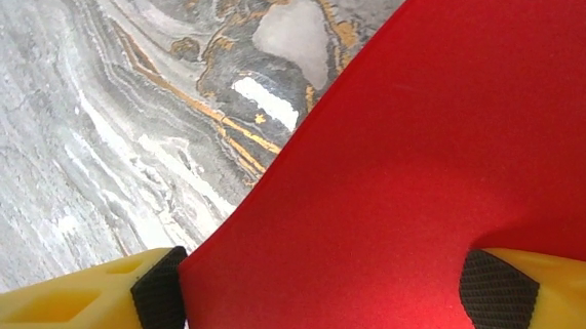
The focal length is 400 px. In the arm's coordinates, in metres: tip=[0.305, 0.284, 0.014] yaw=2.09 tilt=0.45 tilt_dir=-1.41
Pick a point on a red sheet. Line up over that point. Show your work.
Red sheet: at (491, 122)
Where the gripper would land: (336, 257)
Error right in the picture ≈ 0.030 m
Error up in the picture ≈ 0.035 m
Picture right, in the arm's axes = (cos(yaw), sin(yaw)) = (cos(2.09), sin(2.09)) = (-0.496, 0.868)
Picture up, in the arm's axes = (-sin(yaw), cos(yaw)) = (-0.868, -0.496)
Move = error right * picture right + error up * picture up = 0.030 * (-0.496, 0.868) + 0.035 * (-0.868, -0.496) = (-0.045, 0.009) m
Target = tip + move = (0.305, 0.284) + (-0.045, 0.009) = (0.260, 0.293) m
Length of the move = sqrt((-0.045)^2 + 0.009^2) = 0.046 m
Lined up already (within 0.02 m)? 0.046 >= 0.02, so no
